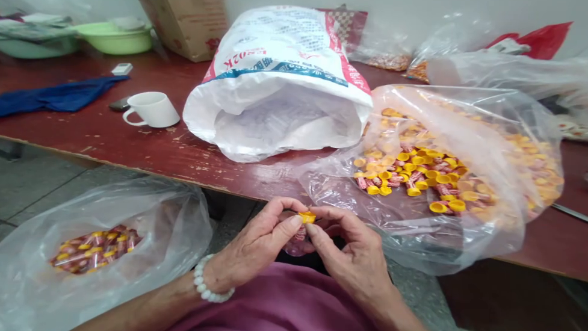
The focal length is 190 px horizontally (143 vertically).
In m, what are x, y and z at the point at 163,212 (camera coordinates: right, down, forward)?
(-0.423, 0.203, 0.604)

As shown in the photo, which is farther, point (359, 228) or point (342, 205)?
point (342, 205)

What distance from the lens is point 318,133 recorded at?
0.52 m

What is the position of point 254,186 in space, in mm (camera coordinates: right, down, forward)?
(-85, 59, 400)

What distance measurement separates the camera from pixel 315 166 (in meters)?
0.45

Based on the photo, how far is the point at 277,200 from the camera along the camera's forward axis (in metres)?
0.23

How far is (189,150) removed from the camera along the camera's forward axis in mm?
466

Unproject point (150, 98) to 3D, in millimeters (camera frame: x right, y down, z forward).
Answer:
(-368, -228, 463)

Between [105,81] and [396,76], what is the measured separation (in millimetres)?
1268

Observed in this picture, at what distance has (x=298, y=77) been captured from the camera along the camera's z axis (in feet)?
1.24

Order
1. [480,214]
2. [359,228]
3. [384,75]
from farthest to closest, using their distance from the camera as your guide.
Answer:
[384,75] > [480,214] > [359,228]

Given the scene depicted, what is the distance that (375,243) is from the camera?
204mm

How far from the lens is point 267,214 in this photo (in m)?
0.21

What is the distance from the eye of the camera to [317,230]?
0.22 meters

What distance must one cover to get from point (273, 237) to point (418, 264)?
27.6 centimetres

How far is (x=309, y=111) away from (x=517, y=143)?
551mm

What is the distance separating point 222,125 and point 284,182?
0.919 feet

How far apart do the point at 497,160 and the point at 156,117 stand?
746 mm

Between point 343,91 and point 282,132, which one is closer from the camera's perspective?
point 343,91

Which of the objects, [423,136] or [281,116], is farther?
[281,116]

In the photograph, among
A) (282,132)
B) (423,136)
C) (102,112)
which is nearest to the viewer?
(423,136)

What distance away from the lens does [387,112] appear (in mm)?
511

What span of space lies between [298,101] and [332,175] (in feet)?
1.12
